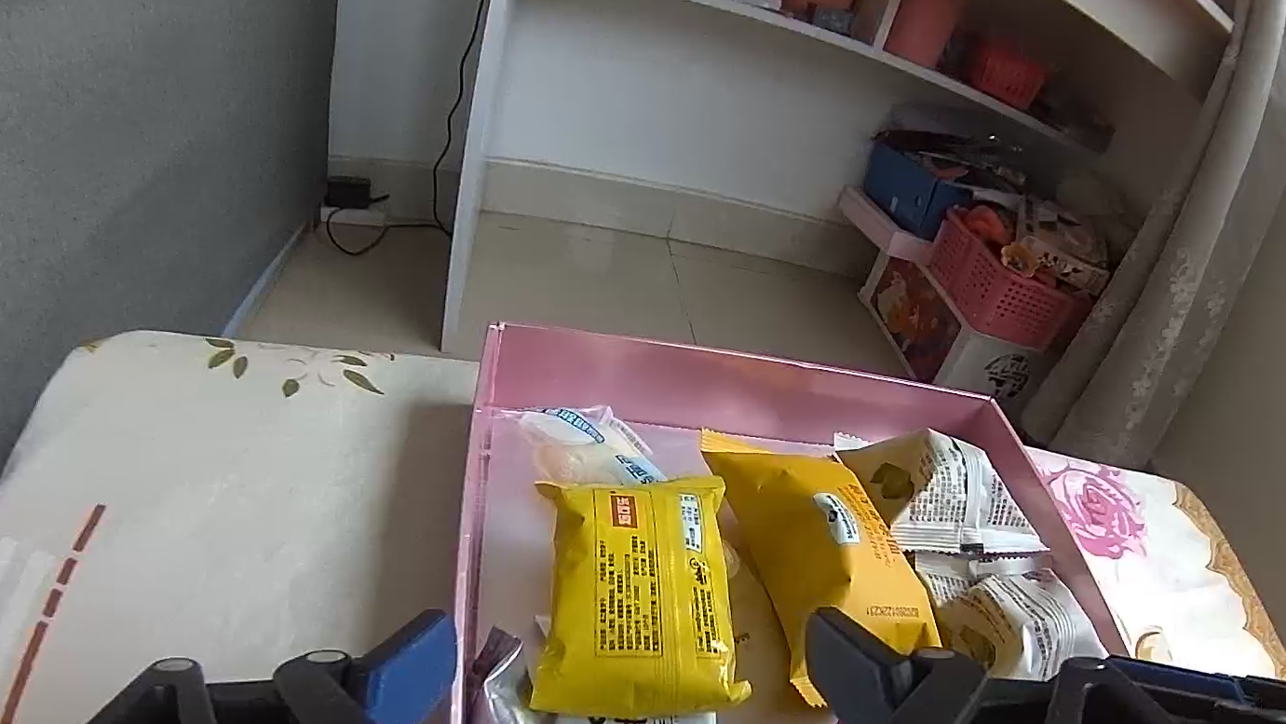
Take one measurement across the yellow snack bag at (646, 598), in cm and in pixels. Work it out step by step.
Physical size ≈ 5.3 cm
Edges: (552, 602), (727, 596)
Apparent size = sqrt((727 - 552)^2 + (602 - 596)^2) = 175 px
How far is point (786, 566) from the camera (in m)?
0.232
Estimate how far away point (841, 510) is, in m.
0.228
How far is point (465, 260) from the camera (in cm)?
76.2
